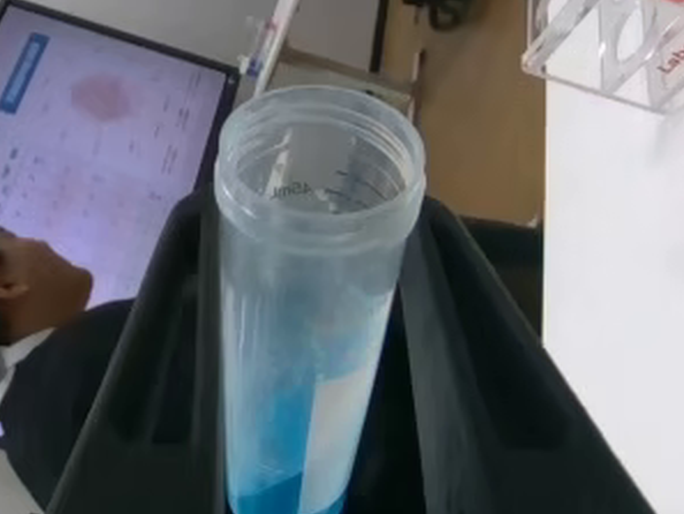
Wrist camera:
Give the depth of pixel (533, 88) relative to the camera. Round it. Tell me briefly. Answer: Looking through the camera, pixel (533, 88) is about 7 feet away.
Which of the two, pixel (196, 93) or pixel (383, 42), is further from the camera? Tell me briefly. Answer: In this photo, of pixel (196, 93) and pixel (383, 42), the more distant one is pixel (383, 42).
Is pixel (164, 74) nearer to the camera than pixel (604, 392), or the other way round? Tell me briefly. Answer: Between pixel (604, 392) and pixel (164, 74), the one more in the foreground is pixel (604, 392).
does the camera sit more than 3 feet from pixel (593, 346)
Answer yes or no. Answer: No.
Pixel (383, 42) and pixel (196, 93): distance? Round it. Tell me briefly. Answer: The straight-line distance between pixel (383, 42) and pixel (196, 93) is 5 feet.
